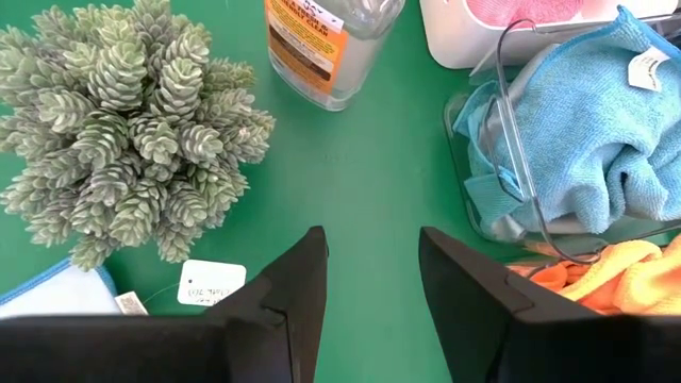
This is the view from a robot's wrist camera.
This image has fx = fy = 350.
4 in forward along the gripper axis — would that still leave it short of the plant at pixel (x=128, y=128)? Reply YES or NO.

NO

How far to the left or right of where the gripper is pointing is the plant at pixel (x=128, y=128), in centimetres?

11.4 cm to the left

